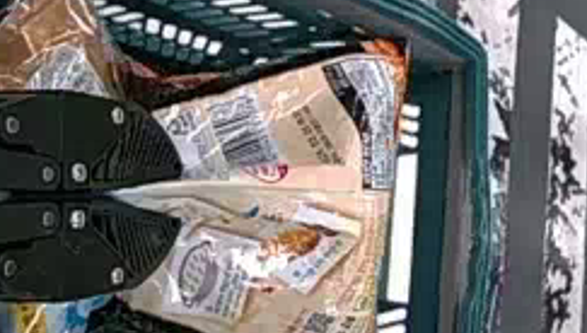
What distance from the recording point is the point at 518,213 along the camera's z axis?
6.554 feet

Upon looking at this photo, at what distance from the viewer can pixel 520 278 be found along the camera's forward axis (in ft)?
6.528

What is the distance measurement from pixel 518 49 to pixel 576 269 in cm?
105.8

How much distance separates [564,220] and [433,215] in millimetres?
2278

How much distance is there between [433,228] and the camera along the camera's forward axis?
0.907 ft

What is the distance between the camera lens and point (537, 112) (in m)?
2.140

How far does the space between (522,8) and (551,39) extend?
10.49 inches

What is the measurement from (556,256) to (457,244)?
2234 millimetres

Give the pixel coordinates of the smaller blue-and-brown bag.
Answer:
[51,326]

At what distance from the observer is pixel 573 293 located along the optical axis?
7.445ft

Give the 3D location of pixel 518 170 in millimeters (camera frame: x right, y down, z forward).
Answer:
(898, 13, 2014)

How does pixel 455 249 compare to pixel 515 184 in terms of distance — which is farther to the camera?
pixel 515 184

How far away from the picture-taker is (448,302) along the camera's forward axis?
0.857 feet

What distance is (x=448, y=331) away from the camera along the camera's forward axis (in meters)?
0.258

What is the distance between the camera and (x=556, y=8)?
230.4 cm

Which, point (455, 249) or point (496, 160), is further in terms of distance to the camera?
point (496, 160)

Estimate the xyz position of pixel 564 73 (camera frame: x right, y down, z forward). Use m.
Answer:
(1.246, -0.431, 2.318)

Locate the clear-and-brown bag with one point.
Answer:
(32, 37)

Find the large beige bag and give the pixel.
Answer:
(317,143)
